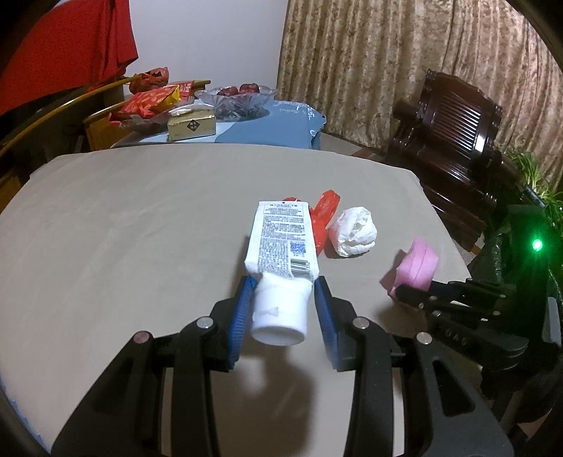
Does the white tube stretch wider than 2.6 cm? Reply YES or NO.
YES
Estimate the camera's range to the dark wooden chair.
Approx. 118.7 cm
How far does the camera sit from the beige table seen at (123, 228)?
Approx. 23.7 cm
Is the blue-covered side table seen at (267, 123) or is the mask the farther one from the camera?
The blue-covered side table
